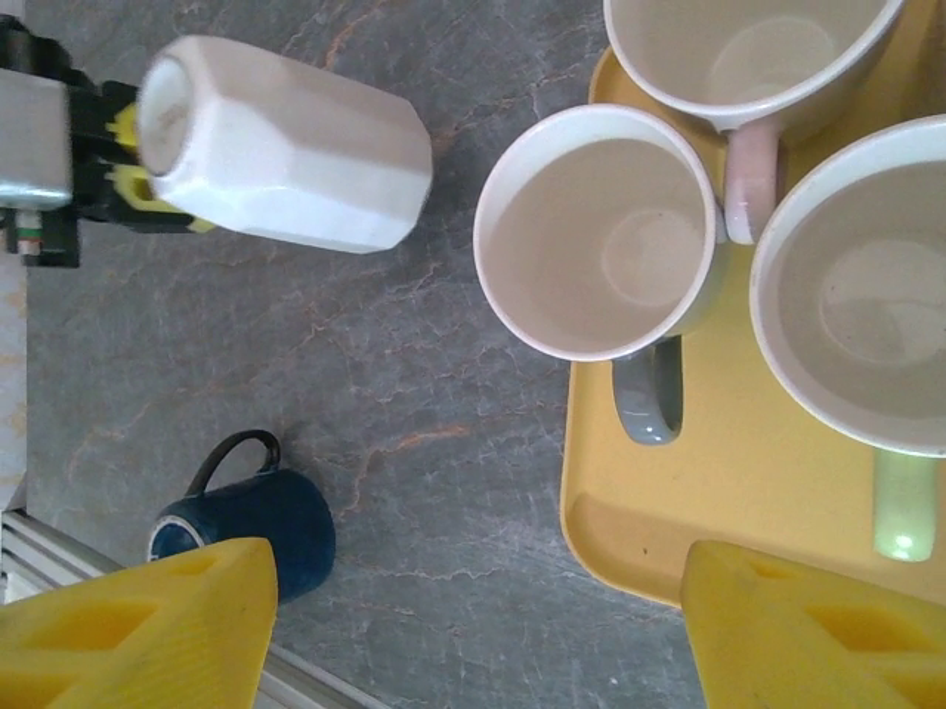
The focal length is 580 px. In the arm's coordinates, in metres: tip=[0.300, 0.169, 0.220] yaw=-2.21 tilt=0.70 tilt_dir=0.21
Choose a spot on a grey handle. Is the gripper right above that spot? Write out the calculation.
Grey handle: at (648, 377)
Where the gripper would land: (717, 421)
Error right in the picture ≈ -0.007 m
Error up in the picture ≈ 0.025 m
Picture right, in the arm's axes = (cos(yaw), sin(yaw)) = (cos(-2.21), sin(-2.21)) = (-0.597, -0.803)
Picture up, in the arm's axes = (-sin(yaw), cos(yaw)) = (0.803, -0.597)
Move = error right · picture right + error up · picture up = -0.007 · (-0.597, -0.803) + 0.025 · (0.803, -0.597) = (0.024, -0.009) m
Goal = tip + move = (0.300, 0.169) + (0.024, -0.009) = (0.324, 0.160) m
Distance to move = √(0.024² + (-0.009)²) = 0.026 m
Lined up (within 0.02 m)? 0.026 ≥ 0.02, so no
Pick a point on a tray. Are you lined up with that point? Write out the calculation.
Tray: at (757, 476)
Where the gripper would land: (717, 421)
Error right in the picture ≈ 0.016 m
Error up in the picture ≈ -0.023 m
Picture right, in the arm's axes = (cos(yaw), sin(yaw)) = (cos(-2.21), sin(-2.21)) = (-0.597, -0.803)
Picture up, in the arm's axes = (-sin(yaw), cos(yaw)) = (0.803, -0.597)
Move = error right · picture right + error up · picture up = 0.016 · (-0.597, -0.803) + (-0.023) · (0.803, -0.597) = (-0.028, 0.001) m
Goal = tip + move = (0.300, 0.169) + (-0.028, 0.001) = (0.272, 0.170) m
Distance to move = √((-0.028)² + 0.001²) = 0.028 m
Lined up (within 0.02 m)? 0.028 ≥ 0.02, so no
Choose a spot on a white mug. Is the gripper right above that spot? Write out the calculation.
White mug: at (849, 266)
Where the gripper would land: (717, 421)
Error right in the picture ≈ 0.050 m
Error up in the picture ≈ 0.066 m
Picture right, in the arm's axes = (cos(yaw), sin(yaw)) = (cos(-2.21), sin(-2.21)) = (-0.597, -0.803)
Picture up, in the arm's axes = (-sin(yaw), cos(yaw)) = (0.803, -0.597)
Move = error right · picture right + error up · picture up = 0.050 · (-0.597, -0.803) + 0.066 · (0.803, -0.597) = (0.023, -0.080) m
Goal = tip + move = (0.300, 0.169) + (0.023, -0.080) = (0.323, 0.089) m
Distance to move = √(0.023² + (-0.080)²) = 0.083 m
Lined up (within 0.02 m)? 0.083 ≥ 0.02, so no
